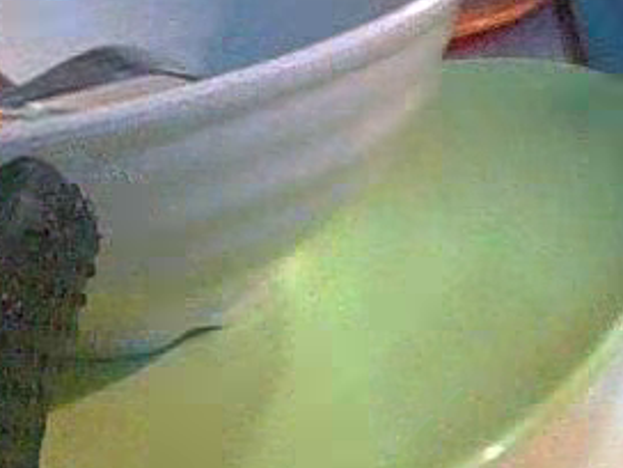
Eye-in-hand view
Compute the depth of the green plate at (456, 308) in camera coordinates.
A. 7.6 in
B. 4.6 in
A
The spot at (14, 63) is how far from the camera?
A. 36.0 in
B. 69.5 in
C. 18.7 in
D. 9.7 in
D
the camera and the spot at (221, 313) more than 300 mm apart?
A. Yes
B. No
B
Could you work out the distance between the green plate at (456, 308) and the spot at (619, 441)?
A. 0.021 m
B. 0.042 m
B
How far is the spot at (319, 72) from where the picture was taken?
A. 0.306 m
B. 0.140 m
B
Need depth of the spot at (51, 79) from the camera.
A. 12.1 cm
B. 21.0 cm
B
